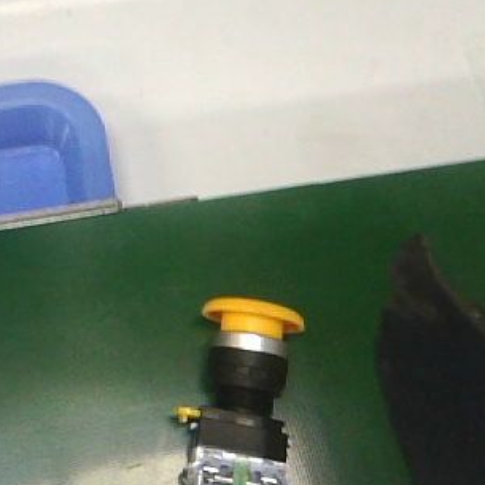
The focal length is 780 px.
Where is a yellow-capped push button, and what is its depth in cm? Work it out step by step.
Position in the image: (242, 315)
Edge pixels: (202, 309), (304, 325)
Apparent size = sqrt((304 - 202)^2 + (325 - 309)^2) = 103 px
Physical size: about 3.7 cm
Distance from the camera = focal length * physical size / apparent size = 780 * 3.7 / 103 = 28.0 cm
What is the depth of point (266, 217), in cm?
32.1
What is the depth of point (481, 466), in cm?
8.7
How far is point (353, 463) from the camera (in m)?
0.283
